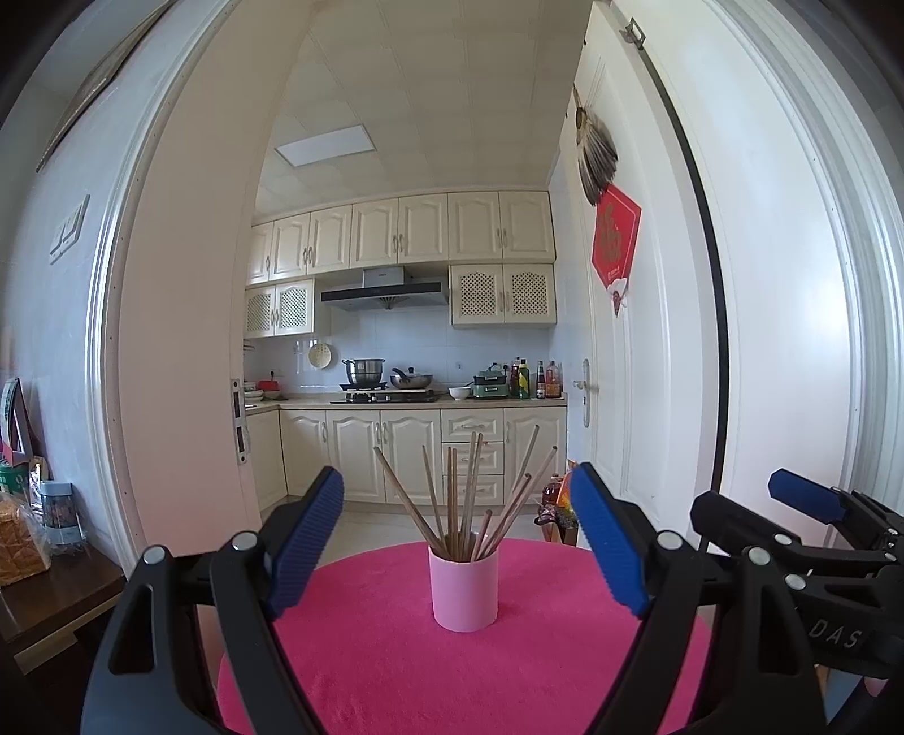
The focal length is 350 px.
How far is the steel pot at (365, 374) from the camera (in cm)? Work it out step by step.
Physical size ~ 26.6 cm
Edges: (346, 373), (382, 373)
Size in the image = 382 - 346 = 36 px
Depth = focal length * physical size / size in the image = 350 * 26.6 / 36 = 258.6 cm
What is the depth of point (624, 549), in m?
0.075
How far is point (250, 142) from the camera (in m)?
0.446
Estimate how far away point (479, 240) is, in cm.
231.6
